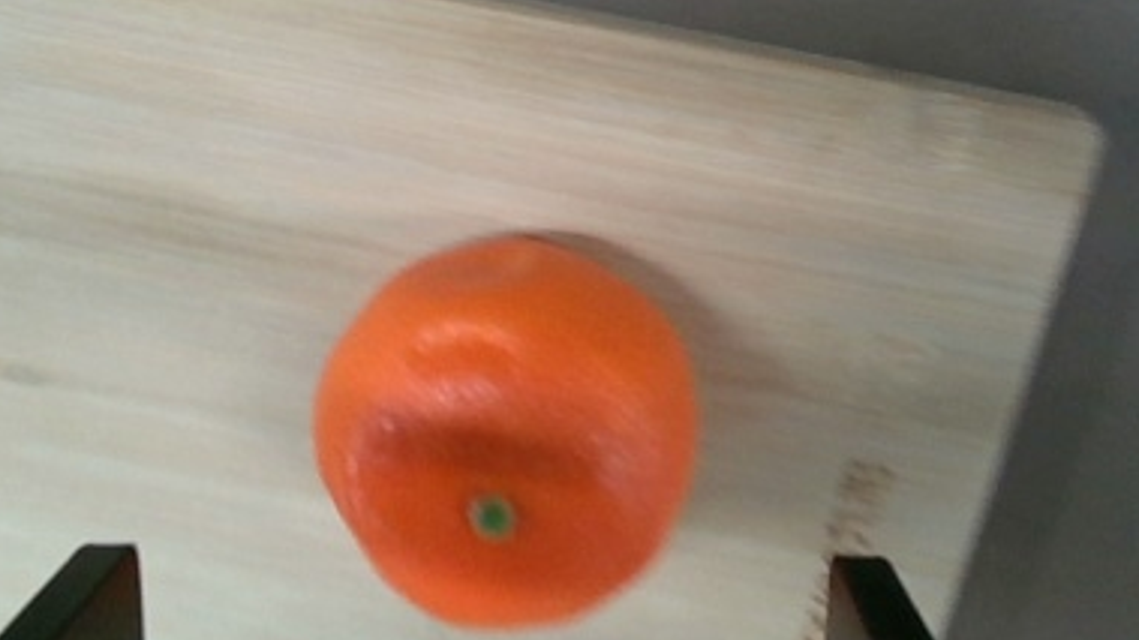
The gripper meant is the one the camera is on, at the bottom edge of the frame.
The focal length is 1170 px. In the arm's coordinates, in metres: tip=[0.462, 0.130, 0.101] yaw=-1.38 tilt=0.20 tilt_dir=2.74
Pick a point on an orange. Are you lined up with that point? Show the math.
Orange: at (506, 398)
Going straight down, the gripper lands at: (529, 463)
Gap right in the image ≈ -0.004 m
Gap up in the image ≈ 0.012 m
Image right, in the arm's axes = (cos(yaw), sin(yaw)) = (cos(-1.38), sin(-1.38)) = (0.190, -0.982)
Image up, in the arm's axes = (-sin(yaw), cos(yaw)) = (0.982, 0.190)
Move = gap right × image right + gap up × image up = -0.004 × (0.190, -0.982) + 0.012 × (0.982, 0.190) = (0.011, 0.006) m
Target = tip + move = (0.462, 0.130) + (0.011, 0.006) = (0.473, 0.136) m
Length of the move = √(0.011² + 0.006²) = 0.013 m
Lined up (within 0.02 m)? 0.013 < 0.02, so yes
